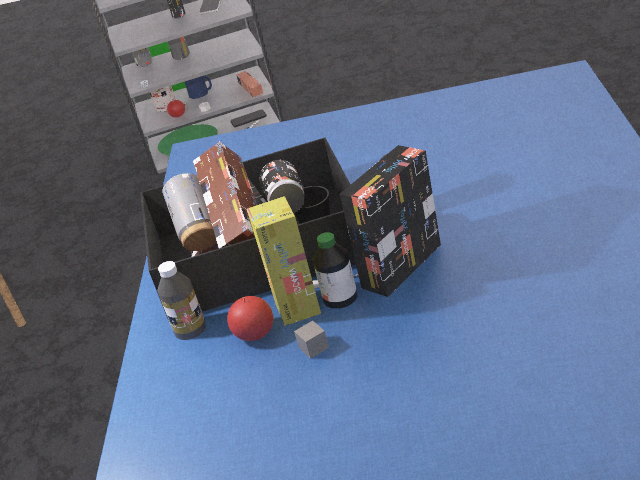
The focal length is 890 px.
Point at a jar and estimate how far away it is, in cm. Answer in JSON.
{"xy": [189, 212], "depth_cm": 166.2}
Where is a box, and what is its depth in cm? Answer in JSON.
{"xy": [226, 194], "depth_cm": 166.4}
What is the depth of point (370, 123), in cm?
213.7
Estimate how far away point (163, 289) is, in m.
1.550
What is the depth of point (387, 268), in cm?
155.8
